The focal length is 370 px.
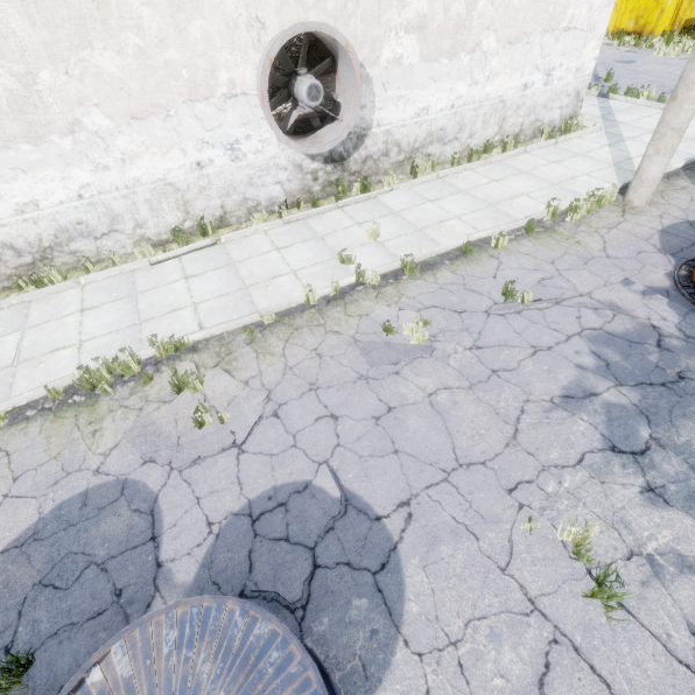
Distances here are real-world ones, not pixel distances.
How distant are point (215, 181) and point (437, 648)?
8.97 m

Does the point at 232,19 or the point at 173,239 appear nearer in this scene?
the point at 232,19

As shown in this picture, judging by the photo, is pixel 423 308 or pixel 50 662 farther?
pixel 423 308

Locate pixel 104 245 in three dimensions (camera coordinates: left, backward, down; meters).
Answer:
(5.35, -8.16, -2.24)

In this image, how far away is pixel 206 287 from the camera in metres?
7.37

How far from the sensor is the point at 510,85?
1015cm

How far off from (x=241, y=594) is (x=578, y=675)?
3.00 m

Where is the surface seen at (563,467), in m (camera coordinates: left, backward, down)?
(-2.47, -4.29, 1.37)

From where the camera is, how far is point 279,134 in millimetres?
7757

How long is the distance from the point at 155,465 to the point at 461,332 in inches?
186

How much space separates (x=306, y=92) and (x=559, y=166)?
6990 millimetres

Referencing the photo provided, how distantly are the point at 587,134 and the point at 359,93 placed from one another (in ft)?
26.3

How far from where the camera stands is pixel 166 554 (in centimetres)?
394

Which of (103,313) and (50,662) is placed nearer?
(50,662)

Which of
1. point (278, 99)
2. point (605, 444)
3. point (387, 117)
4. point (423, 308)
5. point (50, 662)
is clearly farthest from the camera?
point (387, 117)

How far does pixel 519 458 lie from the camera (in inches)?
173

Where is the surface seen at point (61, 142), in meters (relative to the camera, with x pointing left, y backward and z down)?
(5.25, -6.80, -3.75)

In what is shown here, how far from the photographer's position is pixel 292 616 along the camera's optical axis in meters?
3.47

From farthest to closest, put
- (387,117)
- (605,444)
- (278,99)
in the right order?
1. (387,117)
2. (278,99)
3. (605,444)

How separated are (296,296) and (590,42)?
37.2 feet

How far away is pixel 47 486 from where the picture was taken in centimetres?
459

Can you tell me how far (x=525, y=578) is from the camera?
3521mm

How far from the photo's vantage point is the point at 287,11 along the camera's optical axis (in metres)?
7.10
